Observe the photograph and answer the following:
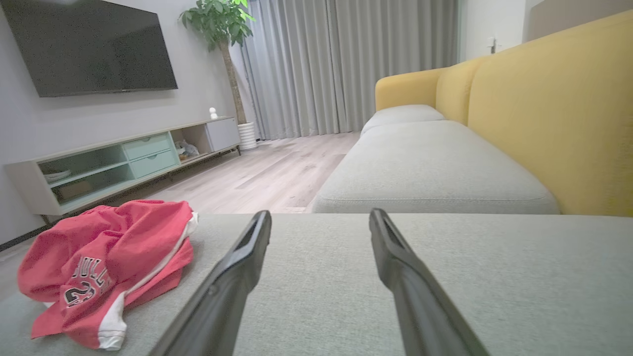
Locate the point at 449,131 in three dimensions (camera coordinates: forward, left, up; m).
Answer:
(1.052, -0.574, 0.287)

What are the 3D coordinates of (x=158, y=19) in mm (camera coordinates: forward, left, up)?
(2397, 1609, 1822)

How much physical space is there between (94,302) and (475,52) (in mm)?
2943

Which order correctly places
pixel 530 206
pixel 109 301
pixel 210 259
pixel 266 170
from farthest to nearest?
1. pixel 266 170
2. pixel 530 206
3. pixel 210 259
4. pixel 109 301

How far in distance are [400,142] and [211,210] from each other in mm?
1215

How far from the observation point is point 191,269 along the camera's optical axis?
1.123 ft

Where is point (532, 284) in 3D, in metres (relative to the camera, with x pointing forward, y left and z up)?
(0.236, -0.214, -0.086)

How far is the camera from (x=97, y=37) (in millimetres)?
1818

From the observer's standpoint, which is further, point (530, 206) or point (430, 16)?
point (430, 16)

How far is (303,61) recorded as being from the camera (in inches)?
135.47

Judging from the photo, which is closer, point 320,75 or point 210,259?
point 210,259

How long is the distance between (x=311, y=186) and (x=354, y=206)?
1.093 m

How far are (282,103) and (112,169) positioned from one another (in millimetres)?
2487

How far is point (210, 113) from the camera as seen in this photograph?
2913 mm

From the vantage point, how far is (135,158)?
190.4 centimetres

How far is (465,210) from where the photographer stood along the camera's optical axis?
0.530 metres

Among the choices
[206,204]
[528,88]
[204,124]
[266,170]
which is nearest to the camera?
[528,88]

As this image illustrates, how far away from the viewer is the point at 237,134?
3003mm

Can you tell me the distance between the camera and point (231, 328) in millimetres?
68

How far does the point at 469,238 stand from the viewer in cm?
32.4

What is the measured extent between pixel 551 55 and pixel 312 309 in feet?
2.745

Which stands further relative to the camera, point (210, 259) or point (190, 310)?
point (210, 259)

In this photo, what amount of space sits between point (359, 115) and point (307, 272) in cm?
351.2
